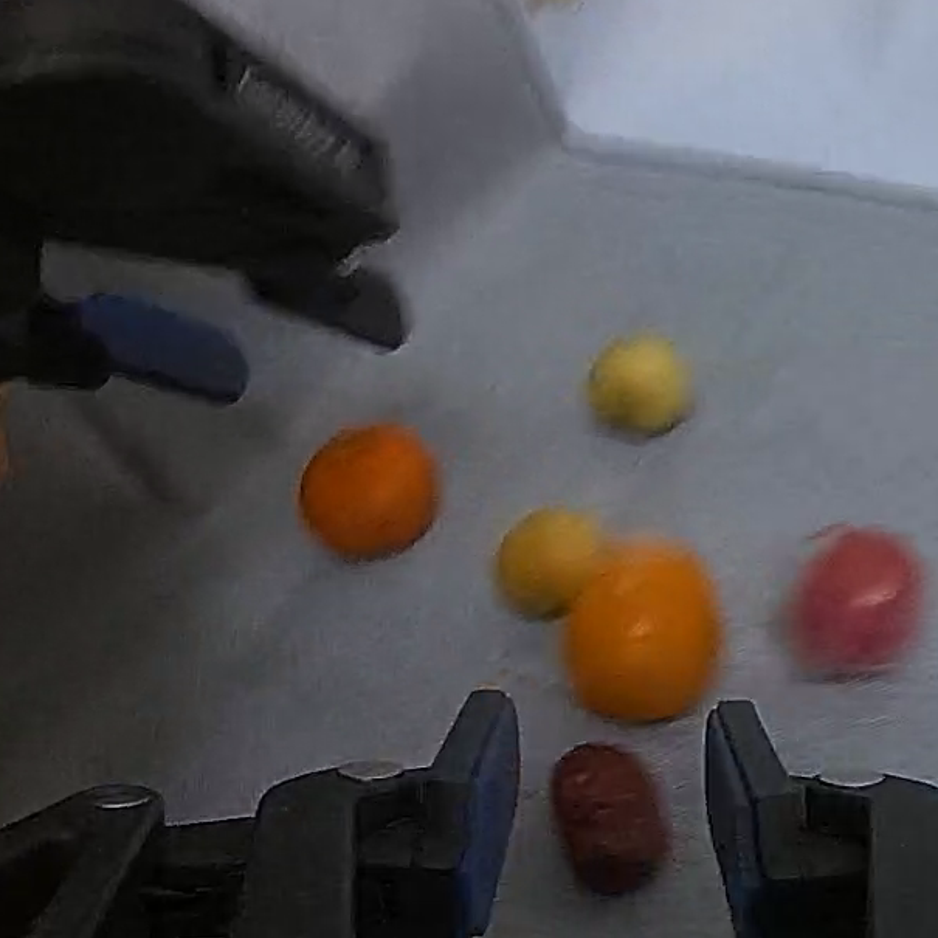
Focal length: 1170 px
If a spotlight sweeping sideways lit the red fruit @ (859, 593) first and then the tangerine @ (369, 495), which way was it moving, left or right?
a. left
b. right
a

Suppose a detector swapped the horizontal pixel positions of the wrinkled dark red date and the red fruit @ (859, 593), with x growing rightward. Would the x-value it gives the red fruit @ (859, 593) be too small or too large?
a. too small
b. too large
a

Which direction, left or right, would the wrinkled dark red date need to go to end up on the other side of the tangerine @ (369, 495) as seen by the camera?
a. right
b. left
b

